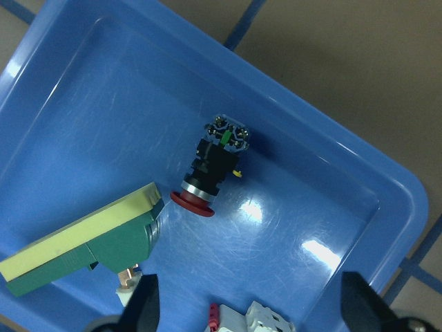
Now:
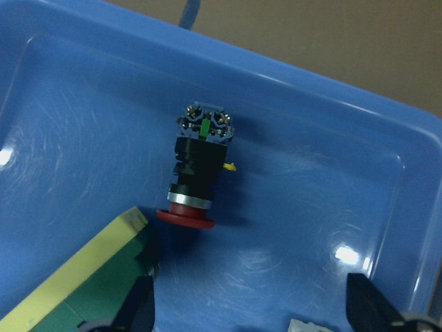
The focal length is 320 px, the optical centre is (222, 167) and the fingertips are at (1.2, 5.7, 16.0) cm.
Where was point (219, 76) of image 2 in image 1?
[249, 96]
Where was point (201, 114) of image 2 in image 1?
[225, 125]
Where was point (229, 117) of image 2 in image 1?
[247, 134]
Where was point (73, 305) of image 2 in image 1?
[91, 247]
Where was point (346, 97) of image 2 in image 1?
[346, 141]
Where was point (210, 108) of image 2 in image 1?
[234, 123]
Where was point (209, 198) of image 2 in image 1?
[213, 194]
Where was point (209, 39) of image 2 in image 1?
[249, 65]
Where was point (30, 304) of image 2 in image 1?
[58, 239]
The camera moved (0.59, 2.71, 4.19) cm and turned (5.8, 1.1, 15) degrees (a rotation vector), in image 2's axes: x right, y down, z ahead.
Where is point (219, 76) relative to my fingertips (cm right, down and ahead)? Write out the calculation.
Match in image 1: (249, 96)
Lens distortion: small
Without the rotation = (249, 96) rotated by (-5.8, -1.1, -15) degrees = (228, 125)
Disparity in y = 125 - 76 = 49 px
Pixels from centre = 125 - 167 = -42 px
Depth = (focal length * move down - pixels from centre * move ahead) / disparity = (320 * 2.71 - (-42) * 4.19) / 49 = (867.2 - (-175.98)) / 49 = 1043.18 / 49 = 21.3 cm
Right of the camera = (x - centre x) * depth / focal length = (219 - 222) * 21.3 / 320 = -0.2 cm
Down from the camera = (y - centre y) * depth / focal length = (76 - 167) * 21.3 / 320 = -6.1 cm
From the fingertips = (right, down, depth) - fingertips = (-0.2, -6.1, 21.3) - (1.2, 5.7, 16.0) = (-1.4, -11.8, 5.3) cm
Would closing now pinch that exact spot? no
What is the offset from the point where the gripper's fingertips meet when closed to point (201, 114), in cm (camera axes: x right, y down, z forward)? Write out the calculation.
Match in image 1: (225, 125)
Lens distortion: small
Without the rotation = (225, 125) rotated by (-5.8, -1.1, -15) degrees = (212, 159)
Disparity in y = 159 - 114 = 45 px
Pixels from centre = 159 - 167 = -8 px
Depth = (focal length * move down - pixels from centre * move ahead) / disparity = (320 * 2.71 - (-8) * 4.19) / 45 = (867.2 - (-33.52)) / 45 = 900.72 / 45 = 20.0 cm
Right of the camera = (x - centre x) * depth / focal length = (201 - 222) * 20.0 / 320 = -1.3 cm
Down from the camera = (y - centre y) * depth / focal length = (114 - 167) * 20.0 / 320 = -3.3 cm
From the fingertips = (right, down, depth) - fingertips = (-1.3, -3.3, 20.0) - (1.2, 5.7, 16.0) = (-2.5, -9.0, 4.0) cm
Would closing now pinch that exact spot? no
